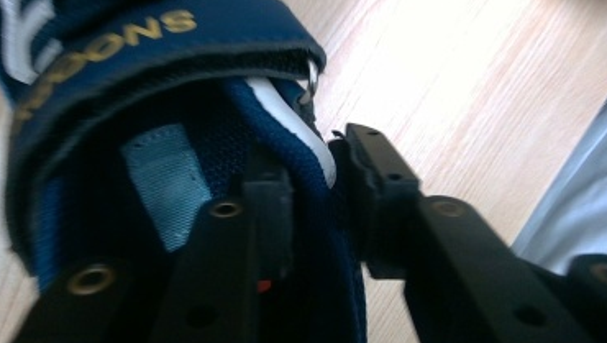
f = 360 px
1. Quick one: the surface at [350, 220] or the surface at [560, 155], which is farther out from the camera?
the surface at [560, 155]
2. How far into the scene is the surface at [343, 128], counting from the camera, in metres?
0.163m
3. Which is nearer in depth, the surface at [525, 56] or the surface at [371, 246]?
the surface at [371, 246]
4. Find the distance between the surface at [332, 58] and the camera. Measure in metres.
0.157m
